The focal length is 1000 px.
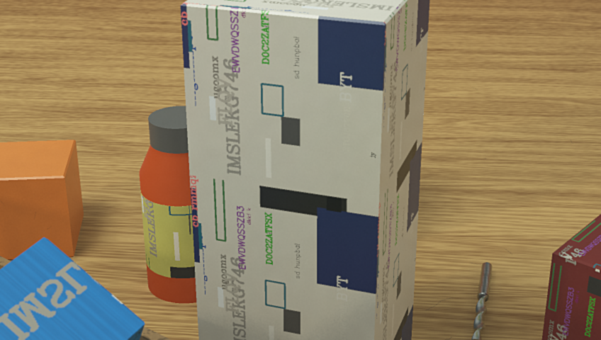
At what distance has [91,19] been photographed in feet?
3.174

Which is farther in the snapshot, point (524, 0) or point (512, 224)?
point (524, 0)

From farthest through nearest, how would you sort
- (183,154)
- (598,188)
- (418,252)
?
(598,188) → (418,252) → (183,154)

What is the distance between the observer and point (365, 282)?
0.362m

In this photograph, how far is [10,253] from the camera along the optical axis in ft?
1.798

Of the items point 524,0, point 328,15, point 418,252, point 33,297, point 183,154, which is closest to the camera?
point 33,297

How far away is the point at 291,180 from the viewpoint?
35.5 cm

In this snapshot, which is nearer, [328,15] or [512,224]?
[328,15]

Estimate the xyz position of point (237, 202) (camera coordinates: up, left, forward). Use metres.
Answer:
(-0.012, 0.023, 0.366)

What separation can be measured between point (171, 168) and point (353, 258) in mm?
151

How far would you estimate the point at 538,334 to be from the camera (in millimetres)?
485

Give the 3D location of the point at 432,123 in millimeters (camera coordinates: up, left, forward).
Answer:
(34, -97, 727)

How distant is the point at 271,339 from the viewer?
0.387 metres

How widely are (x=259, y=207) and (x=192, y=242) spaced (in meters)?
0.139

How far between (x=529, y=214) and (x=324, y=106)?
0.966ft

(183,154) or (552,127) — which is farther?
(552,127)

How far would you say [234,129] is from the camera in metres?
0.354

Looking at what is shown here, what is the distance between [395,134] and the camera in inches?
14.04

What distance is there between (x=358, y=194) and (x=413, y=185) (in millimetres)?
62

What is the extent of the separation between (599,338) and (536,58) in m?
0.487

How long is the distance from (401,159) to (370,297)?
0.053 meters

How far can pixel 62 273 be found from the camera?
280 mm

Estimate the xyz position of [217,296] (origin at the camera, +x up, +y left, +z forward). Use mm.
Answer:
(-49, 32, 387)
